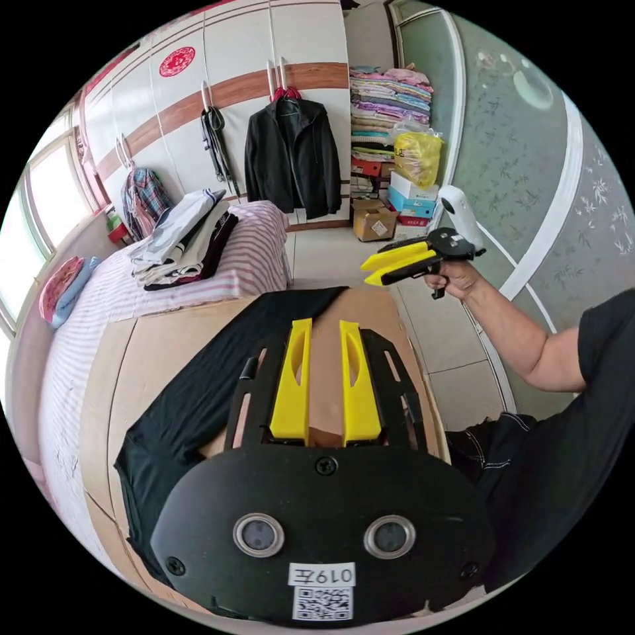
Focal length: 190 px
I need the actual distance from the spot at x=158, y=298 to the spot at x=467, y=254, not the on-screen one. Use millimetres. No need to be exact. 878
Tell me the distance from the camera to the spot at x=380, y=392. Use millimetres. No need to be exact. 76
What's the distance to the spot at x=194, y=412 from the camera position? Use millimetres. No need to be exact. 301
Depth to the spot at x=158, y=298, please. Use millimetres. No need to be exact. 540
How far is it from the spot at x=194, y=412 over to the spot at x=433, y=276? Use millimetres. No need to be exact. 490
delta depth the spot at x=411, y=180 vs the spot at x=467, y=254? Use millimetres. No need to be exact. 998
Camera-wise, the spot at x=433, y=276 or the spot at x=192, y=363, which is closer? spot at x=433, y=276
